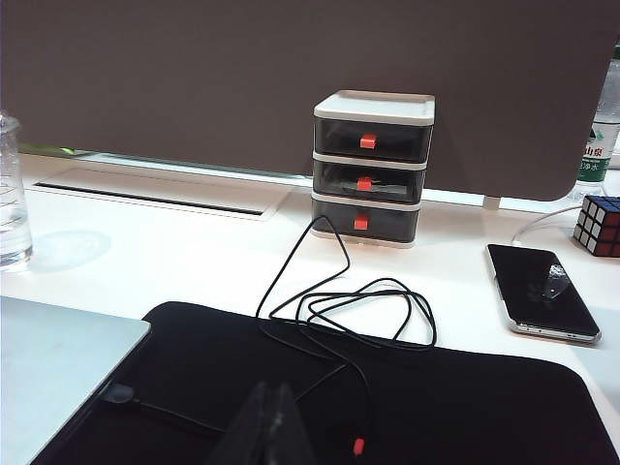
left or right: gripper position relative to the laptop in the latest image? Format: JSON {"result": "right"}
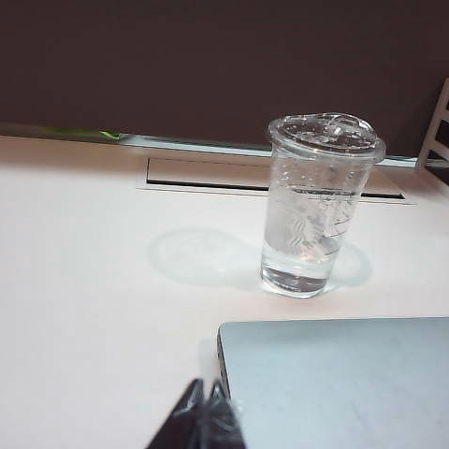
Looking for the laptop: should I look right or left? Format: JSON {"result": "right"}
